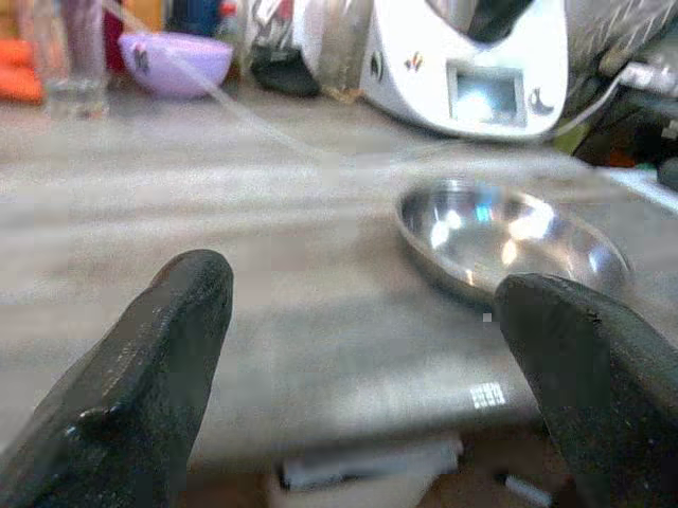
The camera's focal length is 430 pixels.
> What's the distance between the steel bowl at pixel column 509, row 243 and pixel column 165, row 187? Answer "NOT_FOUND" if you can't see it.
0.270m.
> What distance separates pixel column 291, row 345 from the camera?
0.215m.
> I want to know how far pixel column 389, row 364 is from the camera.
0.215m.
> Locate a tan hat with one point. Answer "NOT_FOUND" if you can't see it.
NOT_FOUND
